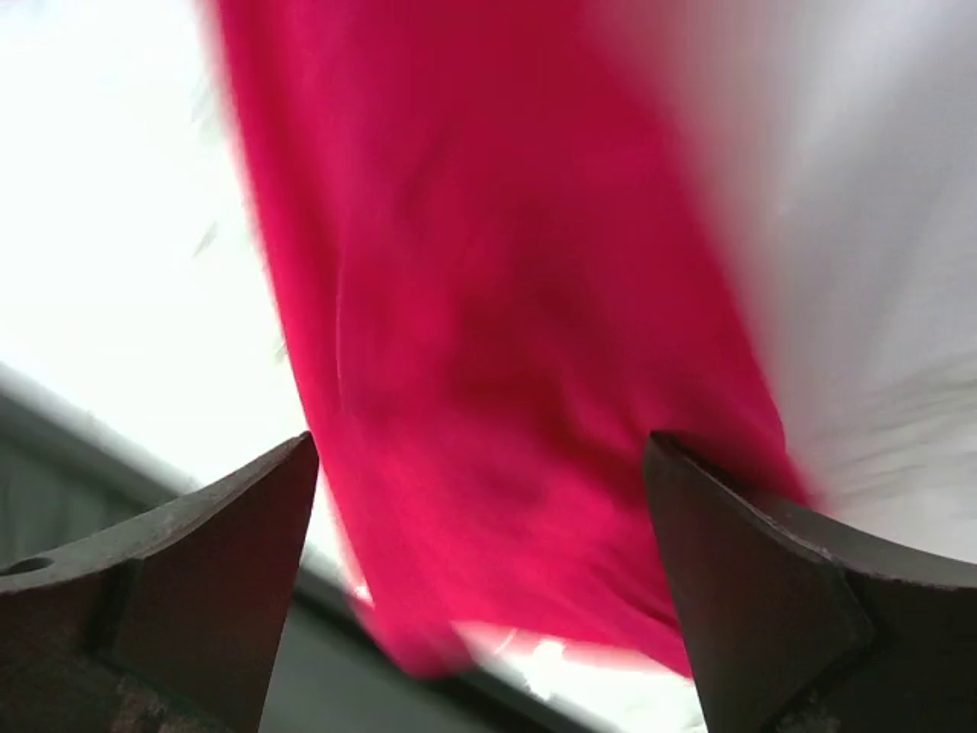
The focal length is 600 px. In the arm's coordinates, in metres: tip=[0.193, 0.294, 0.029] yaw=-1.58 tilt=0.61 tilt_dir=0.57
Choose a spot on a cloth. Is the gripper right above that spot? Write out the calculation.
Cloth: pixel (507, 301)
Going straight down, the gripper lands at: (498, 424)
Offset right in the picture ≈ 0.004 m
Offset up in the picture ≈ 0.036 m
Picture right, in the arm's axes = (cos(yaw), sin(yaw)) = (cos(-1.58), sin(-1.58)) = (-0.009, -1.000)
Picture up, in the arm's axes = (-sin(yaw), cos(yaw)) = (1.000, -0.009)
Move = offset right · picture right + offset up · picture up = 0.004 · (-0.009, -1.000) + 0.036 · (1.000, -0.009) = (0.036, -0.004) m
Goal = tip + move = (0.193, 0.294) + (0.036, -0.004) = (0.229, 0.290) m
Length of the move = √(0.036² + (-0.004)²) = 0.036 m
Lined up (within 0.02 m)? 0.036 ≥ 0.02, so no
